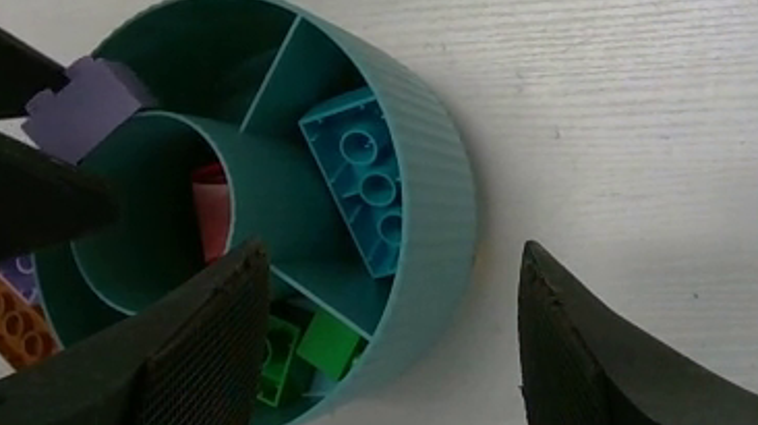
* **sideways alignment to the green brick at [280, 357]:** 5 centimeters to the left
* **approach-axis distance from the gripper tips to the green brick at [280, 357]:** 6 centimeters
